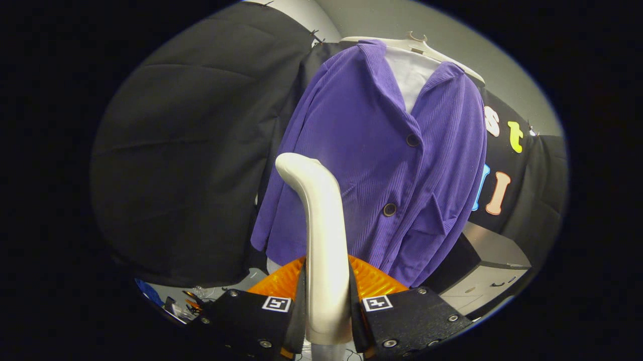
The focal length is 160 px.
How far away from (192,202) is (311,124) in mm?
731

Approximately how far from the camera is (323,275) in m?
0.093

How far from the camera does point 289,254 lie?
26.3 centimetres

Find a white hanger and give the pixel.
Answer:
(420,43)

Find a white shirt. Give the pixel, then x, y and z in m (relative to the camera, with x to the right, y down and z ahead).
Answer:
[409, 74], at (0.160, -0.248, 0.213)

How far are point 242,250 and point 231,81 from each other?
1102mm

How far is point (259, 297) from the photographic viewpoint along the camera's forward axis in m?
0.061

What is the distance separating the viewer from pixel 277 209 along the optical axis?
0.282 meters

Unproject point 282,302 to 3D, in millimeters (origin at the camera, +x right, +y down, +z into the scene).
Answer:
(-22, 66, 60)

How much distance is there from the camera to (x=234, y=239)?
0.831 meters

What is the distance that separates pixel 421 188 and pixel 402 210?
0.046 metres

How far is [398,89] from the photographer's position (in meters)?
0.215

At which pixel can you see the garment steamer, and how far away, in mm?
(324,225), 118 mm

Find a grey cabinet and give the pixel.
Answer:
(488, 271)

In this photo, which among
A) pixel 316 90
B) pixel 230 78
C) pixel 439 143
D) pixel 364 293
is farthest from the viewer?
pixel 230 78

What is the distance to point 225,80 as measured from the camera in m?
0.461

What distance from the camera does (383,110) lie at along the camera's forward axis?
0.207m

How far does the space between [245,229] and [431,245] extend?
93.7cm

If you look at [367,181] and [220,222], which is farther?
[220,222]

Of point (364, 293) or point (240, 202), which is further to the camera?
point (240, 202)

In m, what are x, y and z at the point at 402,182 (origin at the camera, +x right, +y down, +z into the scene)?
(0.108, -0.008, 0.220)

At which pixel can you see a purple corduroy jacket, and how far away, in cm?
(382, 151), 22.6 cm
